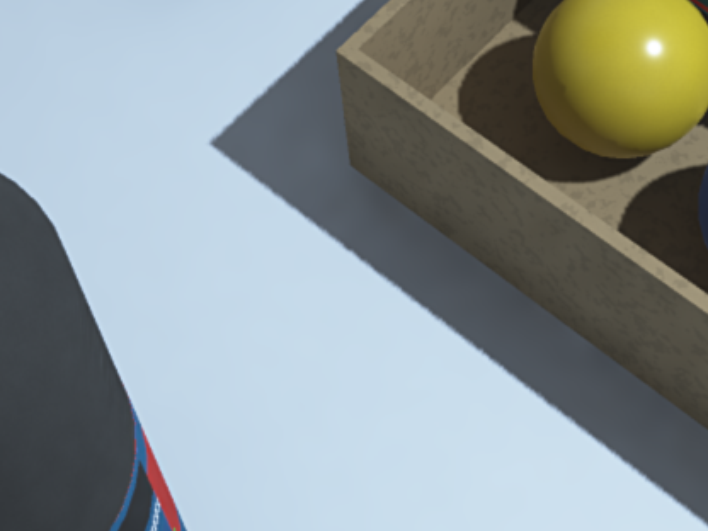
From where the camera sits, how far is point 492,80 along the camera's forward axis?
66.4cm

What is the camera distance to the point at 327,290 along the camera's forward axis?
2.063ft

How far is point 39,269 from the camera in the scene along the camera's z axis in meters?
0.36

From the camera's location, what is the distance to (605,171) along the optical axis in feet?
2.11

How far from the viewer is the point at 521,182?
1.833 feet

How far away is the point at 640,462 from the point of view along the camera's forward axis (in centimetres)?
59.0

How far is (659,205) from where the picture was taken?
0.63 m

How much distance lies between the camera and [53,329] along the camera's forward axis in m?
0.36

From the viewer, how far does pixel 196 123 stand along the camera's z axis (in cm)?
66.7
